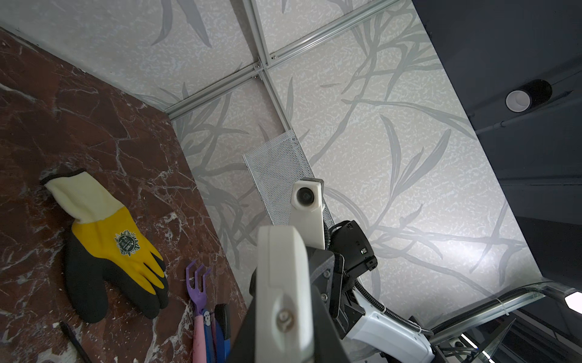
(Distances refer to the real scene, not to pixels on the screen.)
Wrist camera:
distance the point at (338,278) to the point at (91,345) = 321 millimeters.
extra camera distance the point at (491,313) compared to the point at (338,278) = 399 millimeters.
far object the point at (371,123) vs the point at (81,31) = The point at (371,123).
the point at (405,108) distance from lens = 718 millimeters.
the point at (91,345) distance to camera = 259 millimeters.
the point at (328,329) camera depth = 67 millimeters.
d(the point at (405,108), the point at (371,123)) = 128 millimeters.
